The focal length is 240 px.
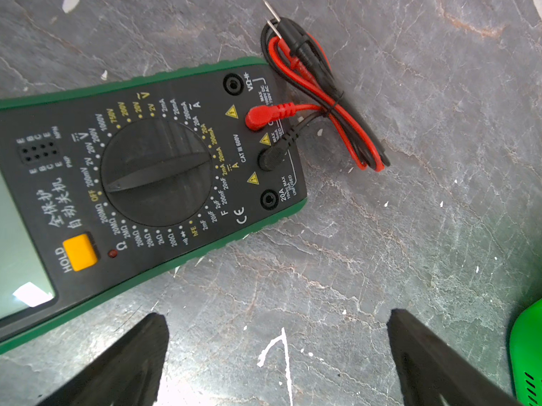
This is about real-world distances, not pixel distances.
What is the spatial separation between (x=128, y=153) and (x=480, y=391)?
0.443 feet

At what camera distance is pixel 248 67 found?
11.7 centimetres

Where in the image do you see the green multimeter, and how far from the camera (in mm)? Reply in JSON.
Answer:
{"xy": [144, 174], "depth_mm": 102}

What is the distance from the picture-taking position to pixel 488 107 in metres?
0.205

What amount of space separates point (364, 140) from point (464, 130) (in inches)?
5.34

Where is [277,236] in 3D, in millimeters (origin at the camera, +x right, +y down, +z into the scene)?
(4, 20, 152)

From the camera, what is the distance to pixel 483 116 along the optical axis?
20.4 cm

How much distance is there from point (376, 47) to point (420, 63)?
0.143ft

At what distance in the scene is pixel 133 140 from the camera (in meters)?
0.102

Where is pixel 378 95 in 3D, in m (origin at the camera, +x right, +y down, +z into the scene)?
(0.079, -0.074, 0.169)

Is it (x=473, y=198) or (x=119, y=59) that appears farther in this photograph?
(x=473, y=198)

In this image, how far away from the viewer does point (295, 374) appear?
0.160 meters

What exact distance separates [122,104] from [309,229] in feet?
0.391

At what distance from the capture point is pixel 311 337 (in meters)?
0.162

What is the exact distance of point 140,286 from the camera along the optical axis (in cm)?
13.0

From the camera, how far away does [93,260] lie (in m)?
0.099

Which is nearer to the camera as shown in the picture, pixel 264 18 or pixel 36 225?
pixel 36 225

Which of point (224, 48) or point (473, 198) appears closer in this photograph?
point (224, 48)

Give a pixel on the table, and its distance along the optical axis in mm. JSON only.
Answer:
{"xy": [416, 210], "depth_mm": 185}
